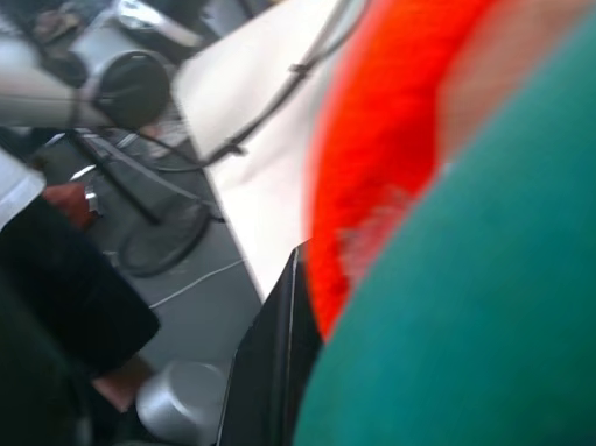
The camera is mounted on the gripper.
true distance the surface at (64, 82) to the surface at (442, 441) - 36 cm
the surface at (189, 410) ↔ the surface at (92, 75) distance - 29 cm
measured depth of the surface at (51, 90) - 33 cm
farther object (the surface at (64, 82) | the surface at (535, 359)) - The surface at (64, 82)
